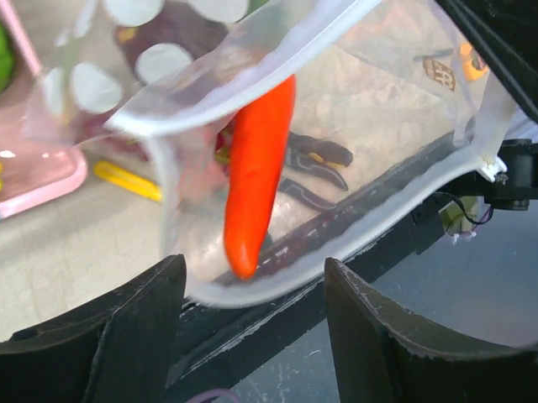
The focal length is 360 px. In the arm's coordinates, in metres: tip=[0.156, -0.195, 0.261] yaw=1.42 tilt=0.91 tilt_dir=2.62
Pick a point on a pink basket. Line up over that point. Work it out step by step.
Pink basket: pixel (43, 168)
Going straight down, the gripper lands at: (159, 223)
Offset right in the image ≈ -0.104 m
Offset up in the image ≈ 0.053 m
Image right, in the arm's axes = (cos(yaw), sin(yaw)) = (cos(1.42), sin(1.42)) = (0.150, 0.989)
Image up, in the arm's axes = (-sin(yaw), cos(yaw)) = (-0.989, 0.150)
Move = offset right · image right + offset up · image up = -0.104 · (0.150, 0.989) + 0.053 · (-0.989, 0.150) = (-0.068, -0.095) m
New position = tip + move = (0.156, -0.195) + (-0.068, -0.095) = (0.088, -0.290) m
Length of the move = √((-0.068)² + (-0.095)²) = 0.117 m
Lined up to begin with (within 0.02 m)? 0.117 ≥ 0.02, so no
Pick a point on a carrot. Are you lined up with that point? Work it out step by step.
Carrot: pixel (258, 147)
Going straight down, the gripper lands at: (159, 223)
Offset right in the image ≈ 0.035 m
Offset up in the image ≈ 0.059 m
Image right, in the arm's axes = (cos(yaw), sin(yaw)) = (cos(1.42), sin(1.42)) = (0.150, 0.989)
Image up, in the arm's axes = (-sin(yaw), cos(yaw)) = (-0.989, 0.150)
Move = offset right · image right + offset up · image up = 0.035 · (0.150, 0.989) + 0.059 · (-0.989, 0.150) = (-0.053, 0.043) m
New position = tip + move = (0.156, -0.195) + (-0.053, 0.043) = (0.103, -0.152) m
Length of the move = √((-0.053)² + 0.043²) = 0.068 m
Lined up (within 0.02 m)? 0.068 ≥ 0.02, so no
